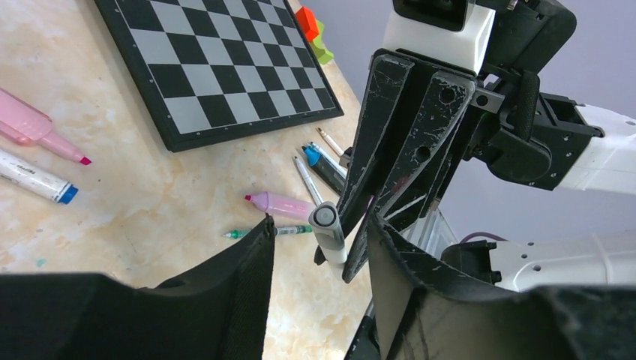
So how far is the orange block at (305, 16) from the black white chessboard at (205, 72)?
around 291 mm
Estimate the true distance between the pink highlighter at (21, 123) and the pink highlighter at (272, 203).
around 213 mm
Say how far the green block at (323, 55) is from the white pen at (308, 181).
around 261 mm
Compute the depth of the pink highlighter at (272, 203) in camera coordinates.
around 355 mm
